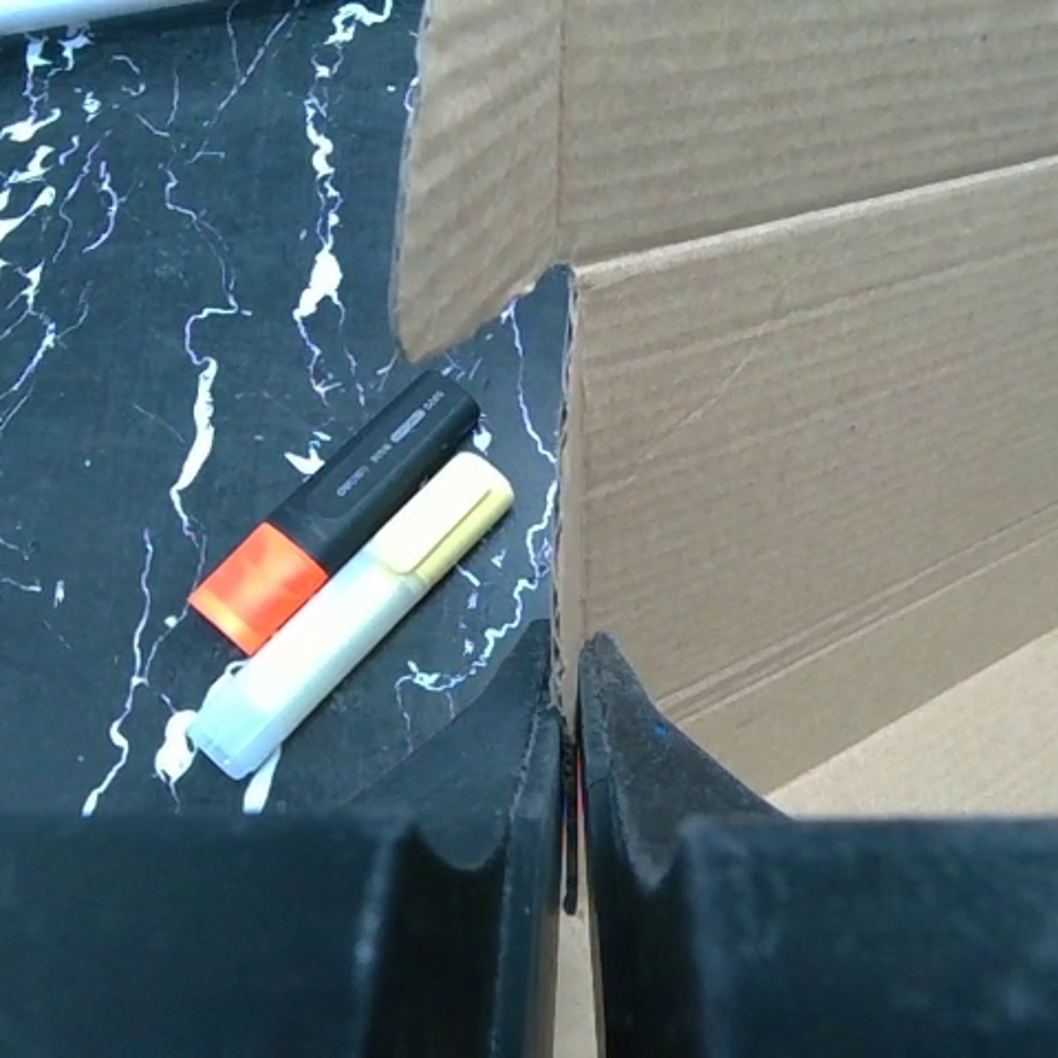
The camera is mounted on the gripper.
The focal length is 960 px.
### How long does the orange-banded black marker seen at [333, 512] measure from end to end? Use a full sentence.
The maximum extent of the orange-banded black marker seen at [333, 512] is roughly 0.103 meters.

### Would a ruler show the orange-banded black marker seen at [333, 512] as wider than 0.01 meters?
yes

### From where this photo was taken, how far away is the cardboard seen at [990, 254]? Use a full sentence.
Judging by eye, the cardboard seen at [990, 254] is 0.167 meters from the camera.

